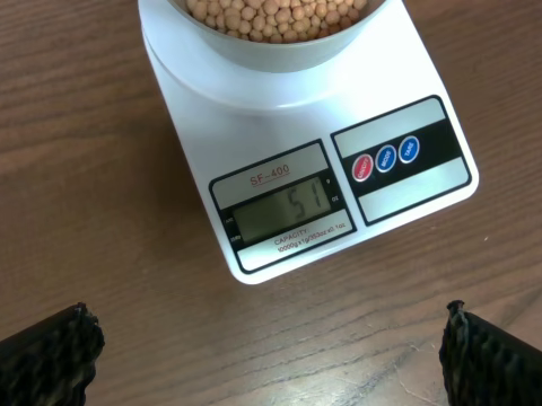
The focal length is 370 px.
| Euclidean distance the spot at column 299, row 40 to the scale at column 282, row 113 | 0.04m |
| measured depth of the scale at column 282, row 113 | 0.20m |
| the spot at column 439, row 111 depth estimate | 0.21m |
